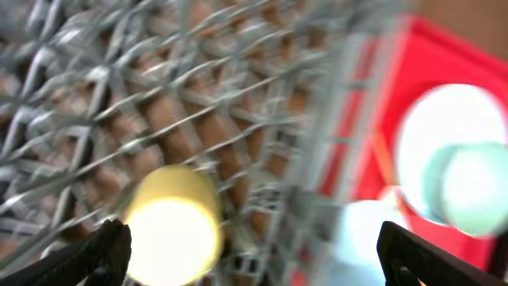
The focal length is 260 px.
### State whether the yellow cup at [171, 218] appears left or right of the gripper.
left

### Along the approach direction, how far must the gripper still advance to reach the yellow cup at [171, 218] in centimeters? Roughly is fine.
5

